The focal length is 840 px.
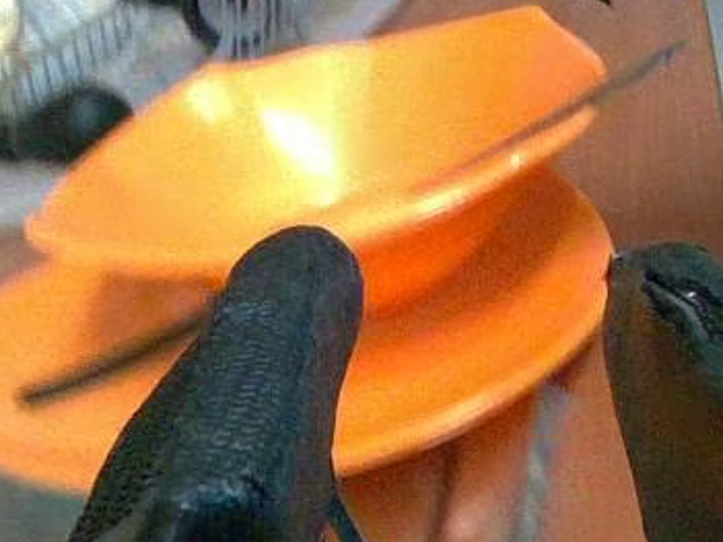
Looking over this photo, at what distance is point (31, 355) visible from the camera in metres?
0.296

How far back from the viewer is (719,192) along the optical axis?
12.03 inches

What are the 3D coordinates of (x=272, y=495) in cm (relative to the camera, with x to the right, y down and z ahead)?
(-0.6, 1.6, 6.2)

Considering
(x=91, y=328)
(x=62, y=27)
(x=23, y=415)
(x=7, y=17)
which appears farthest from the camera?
(x=62, y=27)

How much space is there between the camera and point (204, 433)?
6.5 cm

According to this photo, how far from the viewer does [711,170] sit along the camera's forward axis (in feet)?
1.047

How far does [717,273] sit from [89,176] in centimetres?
25.5

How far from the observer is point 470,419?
0.691 feet

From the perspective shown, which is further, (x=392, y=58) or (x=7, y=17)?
(x=7, y=17)

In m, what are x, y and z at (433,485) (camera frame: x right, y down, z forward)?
(0.019, 0.055, 0.218)

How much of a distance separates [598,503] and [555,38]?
0.172 m

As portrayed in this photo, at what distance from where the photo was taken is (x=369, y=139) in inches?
13.70

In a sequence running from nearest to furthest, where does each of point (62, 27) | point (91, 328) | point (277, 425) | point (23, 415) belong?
1. point (277, 425)
2. point (23, 415)
3. point (91, 328)
4. point (62, 27)

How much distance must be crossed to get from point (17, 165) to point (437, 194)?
32.5 centimetres

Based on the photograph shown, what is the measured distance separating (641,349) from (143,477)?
0.054 meters

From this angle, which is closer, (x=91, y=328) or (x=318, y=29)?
(x=91, y=328)

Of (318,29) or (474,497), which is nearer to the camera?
(474,497)

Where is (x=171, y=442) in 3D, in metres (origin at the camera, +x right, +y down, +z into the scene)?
(-0.014, 0.013, 0.065)

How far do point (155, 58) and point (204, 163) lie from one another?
10.45 inches

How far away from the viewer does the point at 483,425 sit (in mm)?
229

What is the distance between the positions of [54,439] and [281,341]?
198mm

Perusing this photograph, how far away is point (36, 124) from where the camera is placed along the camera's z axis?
1.406 feet

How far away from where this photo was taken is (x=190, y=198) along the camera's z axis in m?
0.320
